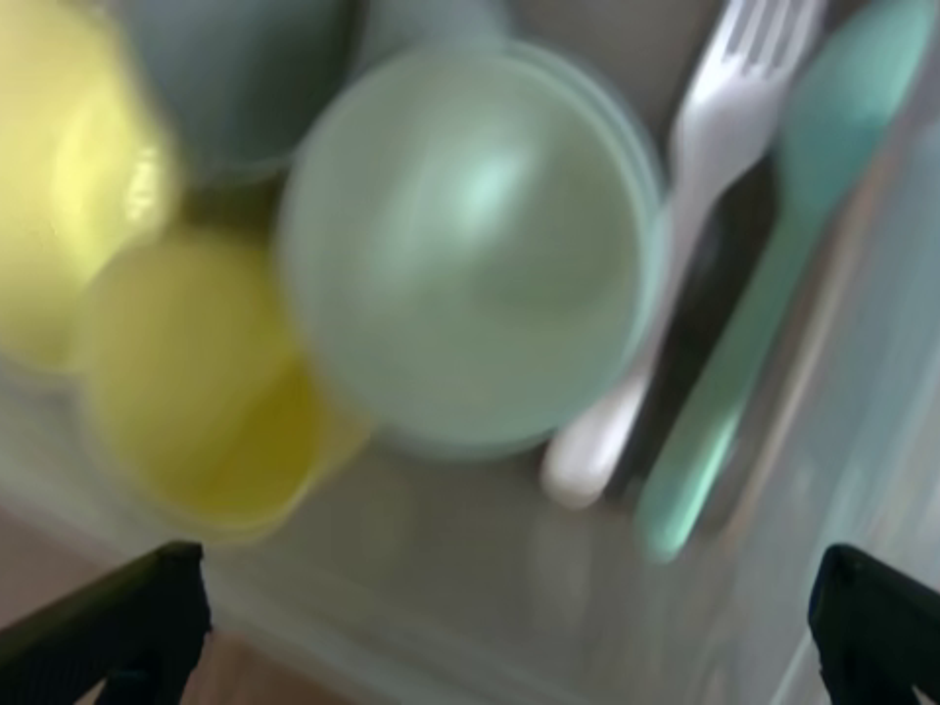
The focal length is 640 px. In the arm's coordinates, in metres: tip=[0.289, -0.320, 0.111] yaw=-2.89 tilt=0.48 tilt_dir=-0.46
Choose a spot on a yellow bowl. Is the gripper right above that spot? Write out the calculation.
Yellow bowl: at (218, 431)
Where the gripper would land: (625, 415)
Error right in the picture ≈ -0.095 m
Error up in the picture ≈ 0.002 m
Picture right, in the arm's axes = (cos(yaw), sin(yaw)) = (cos(-2.89), sin(-2.89)) = (-0.969, -0.249)
Picture up, in the arm's axes = (-sin(yaw), cos(yaw)) = (0.249, -0.969)
Move = error right × picture right + error up × picture up = -0.095 × (-0.969, -0.249) + 0.002 × (0.249, -0.969) = (0.093, 0.022) m
Target = tip + move = (0.289, -0.320) + (0.093, 0.022) = (0.382, -0.298) m
Length of the move = √(0.093² + 0.022²) = 0.096 m
Lined up (within 0.02 m)? 0.096 ≥ 0.02, so no
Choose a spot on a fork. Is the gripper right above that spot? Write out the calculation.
Fork: at (766, 28)
Where the gripper would land: (625, 415)
Error right in the picture ≈ 0.033 m
Error up in the picture ≈ 0.110 m
Picture right, in the arm's axes = (cos(yaw), sin(yaw)) = (cos(-2.89), sin(-2.89)) = (-0.969, -0.249)
Picture up, in the arm's axes = (-sin(yaw), cos(yaw)) = (0.249, -0.969)
Move = error right × picture right + error up × picture up = 0.033 × (-0.969, -0.249) + 0.110 × (0.249, -0.969) = (-0.005, -0.115) m
Target = tip + move = (0.289, -0.320) + (-0.005, -0.115) = (0.284, -0.435) m
Length of the move = √((-0.005)² + (-0.115)²) = 0.115 m
Lined up (within 0.02 m)? 0.115 ≥ 0.02, so no
